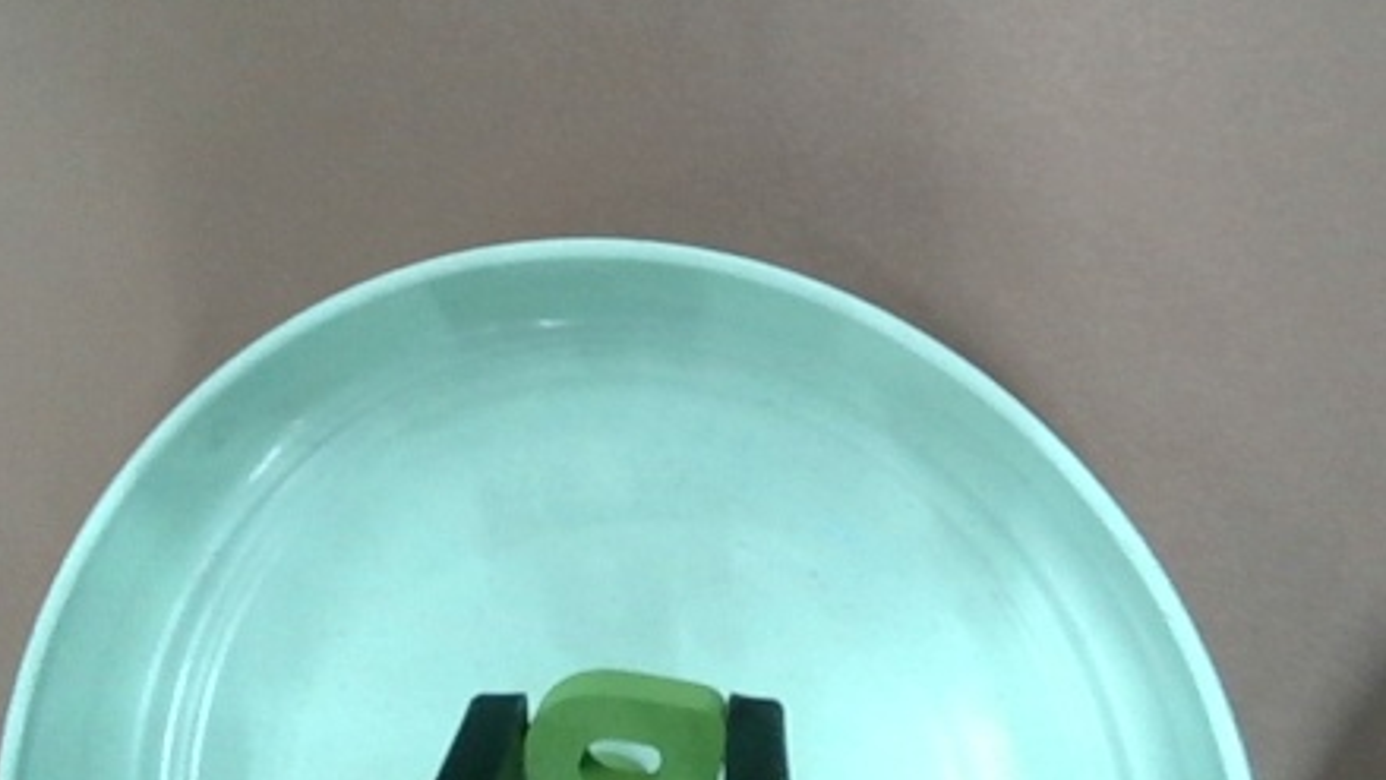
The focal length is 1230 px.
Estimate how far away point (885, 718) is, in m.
0.199
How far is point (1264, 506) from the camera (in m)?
0.194
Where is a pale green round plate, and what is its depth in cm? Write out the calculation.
Pixel: (525, 465)
Endpoints: (68, 563), (1202, 645)
Apparent size = √((1202 - 68)² + (645 - 563)²) = 1137 px
Real size ≈ 17.7 cm
Distance = focal length × real size / apparent size = 1230 × 17.7 / 1137 = 19.1 cm
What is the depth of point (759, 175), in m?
0.212
